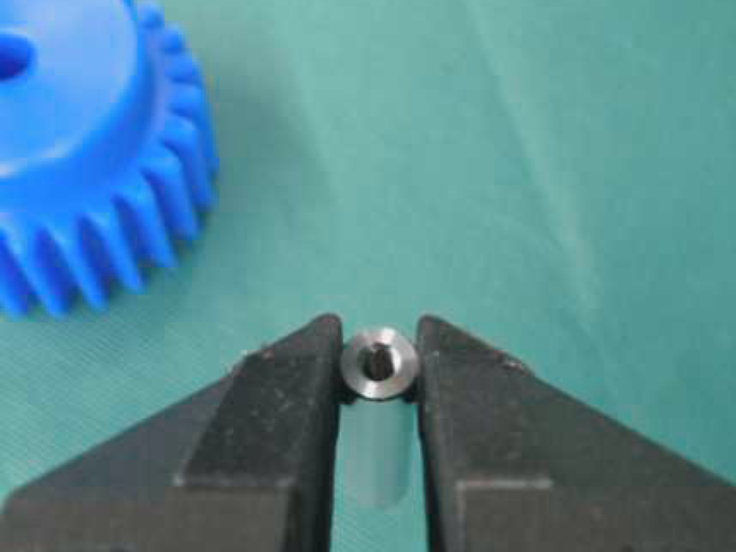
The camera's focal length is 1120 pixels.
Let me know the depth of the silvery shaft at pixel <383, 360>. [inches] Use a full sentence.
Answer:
The camera sees the silvery shaft at pixel <383, 360> at a depth of 5.6 inches.
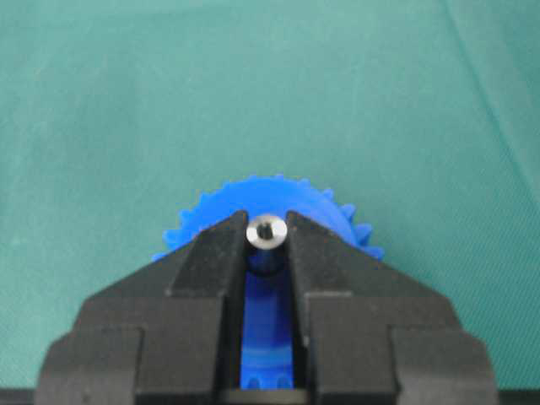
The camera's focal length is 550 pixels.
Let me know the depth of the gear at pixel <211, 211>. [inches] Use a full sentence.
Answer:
The camera sees the gear at pixel <211, 211> at a depth of 6.9 inches.
